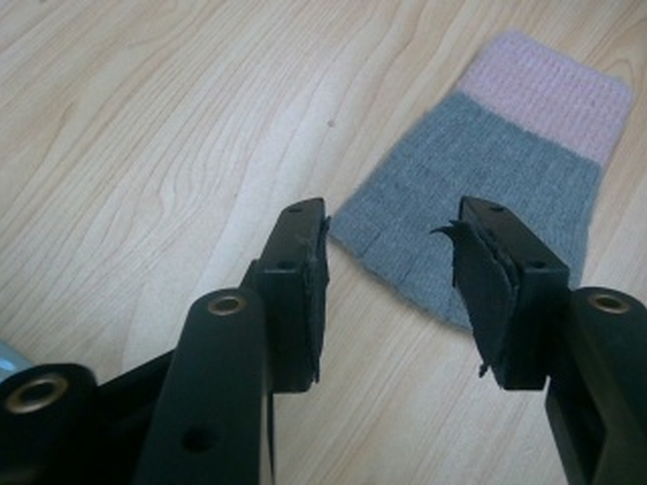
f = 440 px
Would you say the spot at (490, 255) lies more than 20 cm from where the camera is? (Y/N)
N

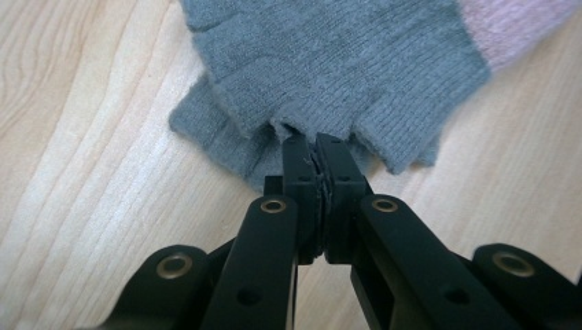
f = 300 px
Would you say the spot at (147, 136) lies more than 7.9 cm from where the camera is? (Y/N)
Y

